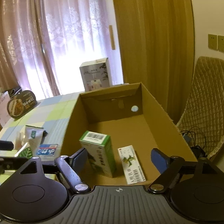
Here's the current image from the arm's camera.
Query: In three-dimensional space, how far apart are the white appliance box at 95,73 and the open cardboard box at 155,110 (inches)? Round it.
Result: Approximately 15 inches
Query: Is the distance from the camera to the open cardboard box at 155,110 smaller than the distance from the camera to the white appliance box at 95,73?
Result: Yes
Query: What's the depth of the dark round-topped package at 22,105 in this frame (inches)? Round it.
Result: Approximately 25 inches
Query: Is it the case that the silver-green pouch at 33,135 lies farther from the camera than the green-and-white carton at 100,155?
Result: Yes
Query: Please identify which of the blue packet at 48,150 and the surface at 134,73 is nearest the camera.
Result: The blue packet at 48,150
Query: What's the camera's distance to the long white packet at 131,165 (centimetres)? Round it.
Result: Approximately 28 centimetres
